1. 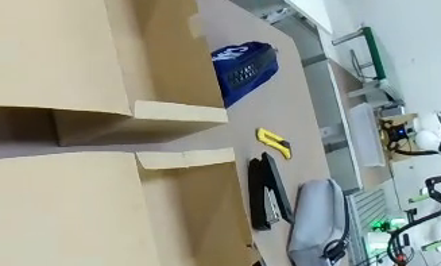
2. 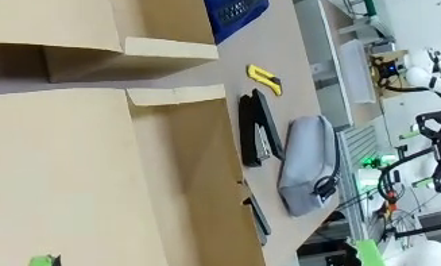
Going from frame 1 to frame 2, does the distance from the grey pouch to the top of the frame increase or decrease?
decrease

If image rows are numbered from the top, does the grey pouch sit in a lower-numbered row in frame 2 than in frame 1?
yes

